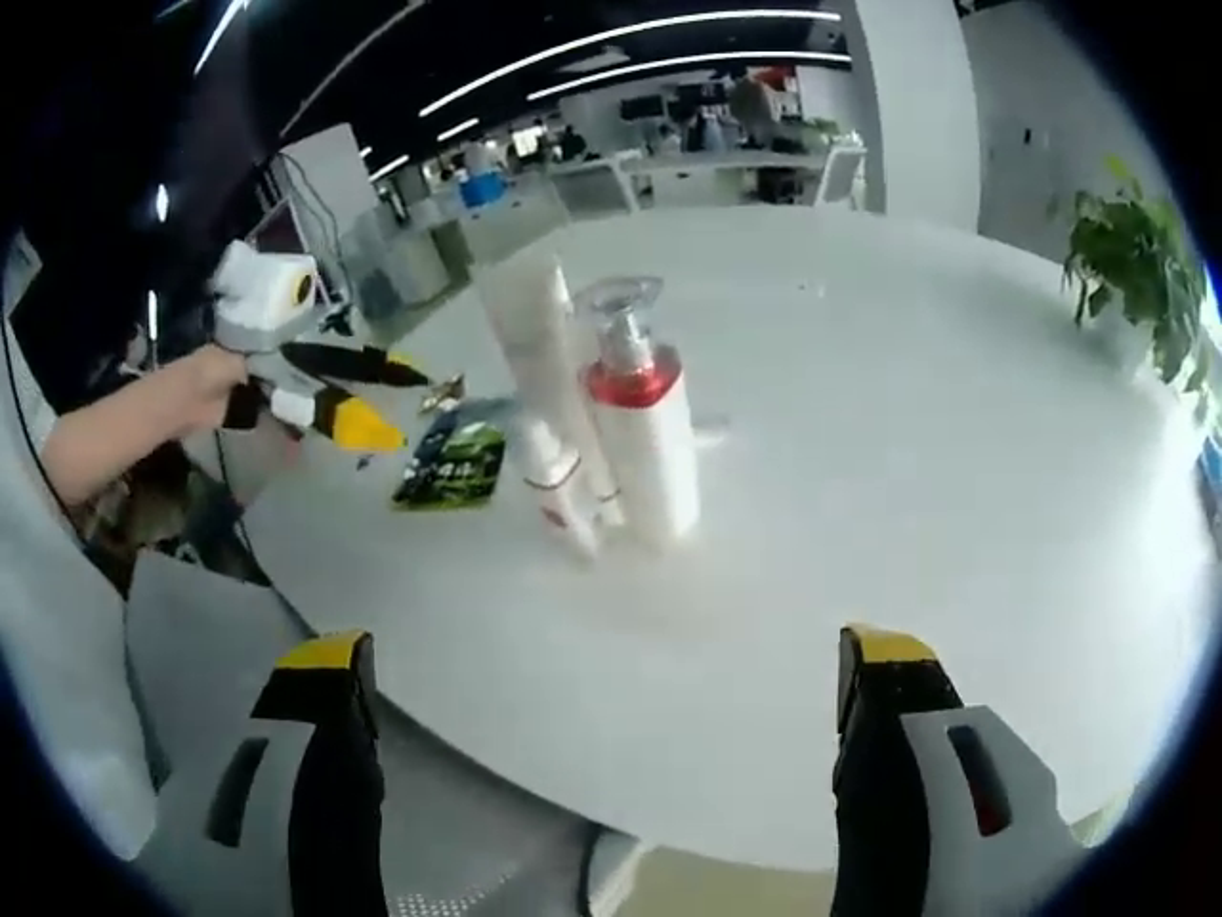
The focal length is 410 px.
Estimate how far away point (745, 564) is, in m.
0.238
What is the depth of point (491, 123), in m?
3.883
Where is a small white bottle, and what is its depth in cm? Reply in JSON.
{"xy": [548, 463], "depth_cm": 20.5}
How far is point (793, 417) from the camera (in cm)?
31.4
